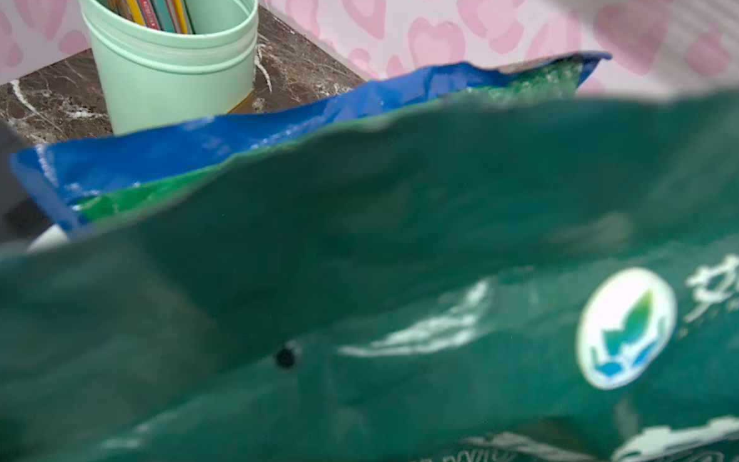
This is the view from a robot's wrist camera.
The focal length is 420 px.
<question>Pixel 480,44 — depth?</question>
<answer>519 millimetres</answer>
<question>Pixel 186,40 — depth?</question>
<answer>269 millimetres</answer>
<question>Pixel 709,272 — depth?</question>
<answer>62 millimetres</answer>
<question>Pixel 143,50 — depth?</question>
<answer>269 millimetres</answer>
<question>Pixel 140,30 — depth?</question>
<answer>257 millimetres</answer>
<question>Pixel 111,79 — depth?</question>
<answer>285 millimetres</answer>
